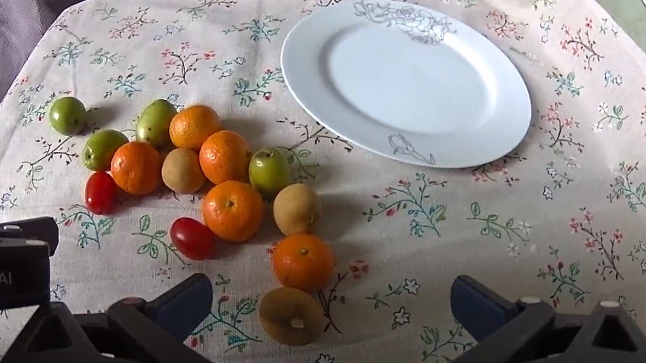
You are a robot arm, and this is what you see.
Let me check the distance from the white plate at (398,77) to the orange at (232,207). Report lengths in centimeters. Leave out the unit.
17.0
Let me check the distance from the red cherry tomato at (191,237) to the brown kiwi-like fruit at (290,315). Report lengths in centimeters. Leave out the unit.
6.7
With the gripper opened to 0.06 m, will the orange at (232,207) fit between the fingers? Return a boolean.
True
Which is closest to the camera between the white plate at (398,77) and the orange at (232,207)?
orange
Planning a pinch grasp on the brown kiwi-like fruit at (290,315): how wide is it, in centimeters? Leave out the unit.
3.1
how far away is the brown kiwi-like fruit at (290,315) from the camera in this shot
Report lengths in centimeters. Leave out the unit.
15.4
